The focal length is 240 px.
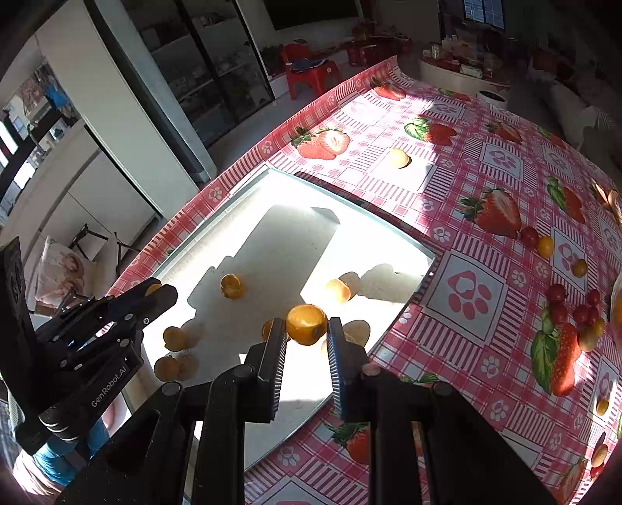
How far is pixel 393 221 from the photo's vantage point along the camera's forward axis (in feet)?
0.750

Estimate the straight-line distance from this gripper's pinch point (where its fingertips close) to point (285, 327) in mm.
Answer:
17

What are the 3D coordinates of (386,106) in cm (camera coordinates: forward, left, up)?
(35.4, -15.2, 29.5)

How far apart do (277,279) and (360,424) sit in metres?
0.145

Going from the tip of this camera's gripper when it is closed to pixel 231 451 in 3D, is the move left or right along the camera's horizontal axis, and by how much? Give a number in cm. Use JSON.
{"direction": "left", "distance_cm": 1.9}

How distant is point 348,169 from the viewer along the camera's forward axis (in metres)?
0.282

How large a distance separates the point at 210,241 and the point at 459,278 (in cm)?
25.9

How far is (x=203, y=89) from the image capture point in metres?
1.248

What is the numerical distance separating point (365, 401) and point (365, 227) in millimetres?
162

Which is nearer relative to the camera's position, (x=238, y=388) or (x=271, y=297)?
(x=238, y=388)

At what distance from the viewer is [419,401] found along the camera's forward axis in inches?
2.55

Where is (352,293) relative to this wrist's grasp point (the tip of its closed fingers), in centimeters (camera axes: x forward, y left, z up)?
(6.8, -3.9, 1.3)

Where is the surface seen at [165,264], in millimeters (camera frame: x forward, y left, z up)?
(227, 150, 1)

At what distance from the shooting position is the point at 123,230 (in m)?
1.094

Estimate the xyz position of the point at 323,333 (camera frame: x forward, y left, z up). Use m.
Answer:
(0.118, -0.009, -0.035)

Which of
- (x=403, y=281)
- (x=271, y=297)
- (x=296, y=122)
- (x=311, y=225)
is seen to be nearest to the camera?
(x=403, y=281)

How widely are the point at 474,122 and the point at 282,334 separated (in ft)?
1.519

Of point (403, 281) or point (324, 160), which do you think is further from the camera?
point (324, 160)

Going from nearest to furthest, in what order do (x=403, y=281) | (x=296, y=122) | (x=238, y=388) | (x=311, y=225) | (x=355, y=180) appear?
1. (x=238, y=388)
2. (x=403, y=281)
3. (x=311, y=225)
4. (x=355, y=180)
5. (x=296, y=122)

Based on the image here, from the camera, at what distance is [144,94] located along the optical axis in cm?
74.3

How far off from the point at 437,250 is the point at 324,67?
6.573 ft

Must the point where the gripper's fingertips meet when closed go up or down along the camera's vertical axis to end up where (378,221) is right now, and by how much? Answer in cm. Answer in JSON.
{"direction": "up", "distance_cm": 7.4}

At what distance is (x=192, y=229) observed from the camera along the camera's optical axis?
10.34 inches

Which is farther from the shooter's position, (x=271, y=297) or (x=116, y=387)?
(x=271, y=297)

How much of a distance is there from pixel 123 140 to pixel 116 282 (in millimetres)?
1093

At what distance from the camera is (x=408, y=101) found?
0.358 metres

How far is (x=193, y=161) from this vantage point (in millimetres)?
1183
